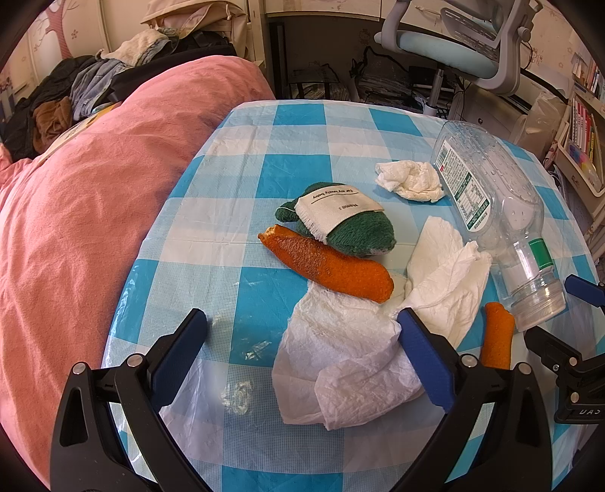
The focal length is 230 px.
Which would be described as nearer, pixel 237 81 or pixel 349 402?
pixel 349 402

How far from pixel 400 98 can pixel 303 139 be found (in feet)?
3.740

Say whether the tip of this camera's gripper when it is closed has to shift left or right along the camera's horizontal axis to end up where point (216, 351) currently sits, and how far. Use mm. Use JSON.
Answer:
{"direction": "left", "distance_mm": 42}

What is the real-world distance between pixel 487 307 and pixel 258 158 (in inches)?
8.04

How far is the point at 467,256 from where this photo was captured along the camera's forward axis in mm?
106

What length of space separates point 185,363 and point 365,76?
1337mm

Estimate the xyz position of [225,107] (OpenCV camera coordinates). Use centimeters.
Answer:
(-10.5, -19.4, 27.2)

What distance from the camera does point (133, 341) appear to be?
0.099m

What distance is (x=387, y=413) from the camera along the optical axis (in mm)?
83

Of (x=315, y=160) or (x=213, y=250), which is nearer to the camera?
(x=213, y=250)

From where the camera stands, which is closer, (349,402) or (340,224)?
(349,402)

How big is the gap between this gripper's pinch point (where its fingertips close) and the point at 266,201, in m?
0.074

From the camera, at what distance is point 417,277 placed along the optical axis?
113mm

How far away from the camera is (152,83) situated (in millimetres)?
281

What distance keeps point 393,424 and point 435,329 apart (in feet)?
0.166

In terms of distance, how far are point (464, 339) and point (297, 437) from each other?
0.102 meters

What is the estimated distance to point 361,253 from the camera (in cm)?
10.5

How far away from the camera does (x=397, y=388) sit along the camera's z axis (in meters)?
0.085

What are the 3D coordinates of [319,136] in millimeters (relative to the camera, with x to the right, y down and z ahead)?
(18, -105, 205)

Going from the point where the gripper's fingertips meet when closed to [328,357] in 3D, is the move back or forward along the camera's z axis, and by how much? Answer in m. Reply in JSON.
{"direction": "back", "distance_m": 0.032}

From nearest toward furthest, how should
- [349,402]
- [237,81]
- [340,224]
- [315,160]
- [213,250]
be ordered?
[349,402]
[340,224]
[213,250]
[315,160]
[237,81]

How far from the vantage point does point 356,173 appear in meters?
0.175

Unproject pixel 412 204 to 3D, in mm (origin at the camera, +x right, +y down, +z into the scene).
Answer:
(82, -31, 157)

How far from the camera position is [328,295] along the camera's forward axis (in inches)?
4.63

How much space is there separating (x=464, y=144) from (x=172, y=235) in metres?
0.221

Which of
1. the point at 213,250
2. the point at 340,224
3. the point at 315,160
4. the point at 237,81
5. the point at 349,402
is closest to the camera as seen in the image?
the point at 349,402

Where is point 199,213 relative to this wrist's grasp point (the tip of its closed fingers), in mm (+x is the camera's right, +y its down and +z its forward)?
(-71, -58, 20)
